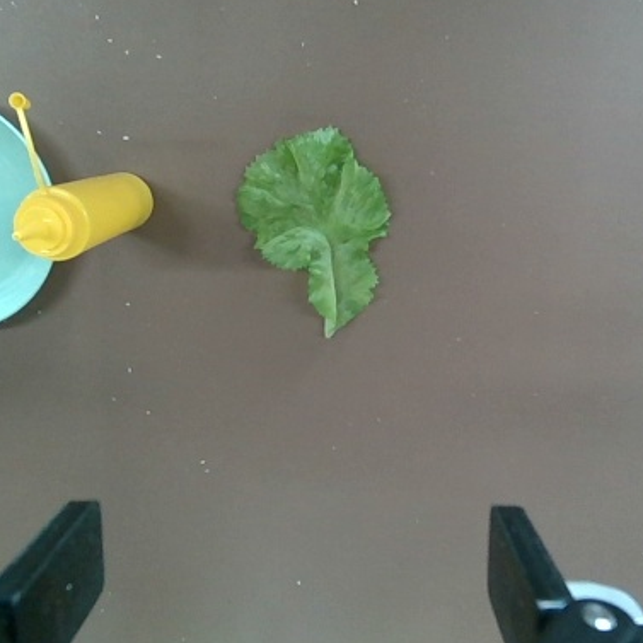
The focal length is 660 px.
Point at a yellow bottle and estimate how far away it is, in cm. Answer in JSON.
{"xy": [81, 215], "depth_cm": 41.7}
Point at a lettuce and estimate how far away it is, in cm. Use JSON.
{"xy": [316, 219], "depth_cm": 54.3}
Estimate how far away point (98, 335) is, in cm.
58.1
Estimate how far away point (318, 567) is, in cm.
62.4
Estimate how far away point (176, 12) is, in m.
0.520
